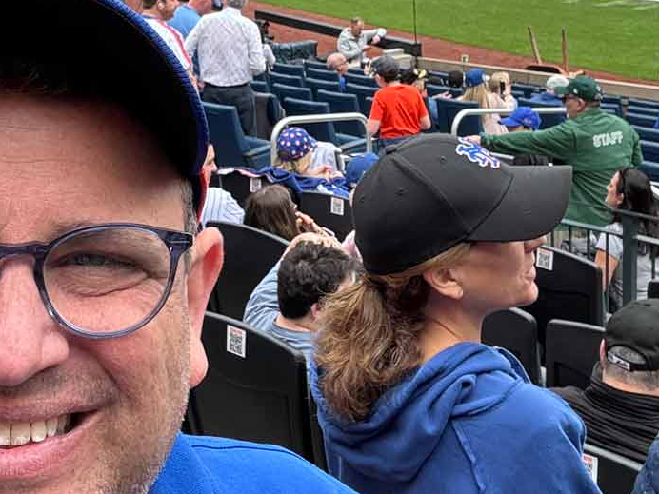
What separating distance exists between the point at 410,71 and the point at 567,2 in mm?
14074

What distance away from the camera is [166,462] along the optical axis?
126 centimetres

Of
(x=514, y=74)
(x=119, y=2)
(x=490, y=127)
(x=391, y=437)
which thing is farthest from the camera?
(x=514, y=74)

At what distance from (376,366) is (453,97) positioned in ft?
40.2

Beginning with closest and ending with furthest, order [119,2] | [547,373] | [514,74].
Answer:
[119,2] < [547,373] < [514,74]

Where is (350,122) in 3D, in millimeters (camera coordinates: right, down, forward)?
(213, -1267, 13010)

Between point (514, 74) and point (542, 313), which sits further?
point (514, 74)

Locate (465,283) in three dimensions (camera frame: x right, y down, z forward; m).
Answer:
(0.26, 0.07, 2.49)

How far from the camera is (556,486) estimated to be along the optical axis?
2149mm

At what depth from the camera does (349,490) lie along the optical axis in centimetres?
148

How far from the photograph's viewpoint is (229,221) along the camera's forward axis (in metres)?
6.55

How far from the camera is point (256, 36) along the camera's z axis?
12252 millimetres

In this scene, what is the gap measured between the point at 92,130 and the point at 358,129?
11.9 m

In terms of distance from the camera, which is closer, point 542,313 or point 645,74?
point 542,313

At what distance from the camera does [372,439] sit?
2.39m

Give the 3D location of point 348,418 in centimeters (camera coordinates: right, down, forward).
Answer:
(3, 32, 242)

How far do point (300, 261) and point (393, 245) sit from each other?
186cm

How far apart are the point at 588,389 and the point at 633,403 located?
37 cm

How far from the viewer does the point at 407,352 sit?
2.42 meters

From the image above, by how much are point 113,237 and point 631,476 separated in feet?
8.78

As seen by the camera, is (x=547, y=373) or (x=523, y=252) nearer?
(x=523, y=252)

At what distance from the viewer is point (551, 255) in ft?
22.0

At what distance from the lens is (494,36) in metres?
23.6
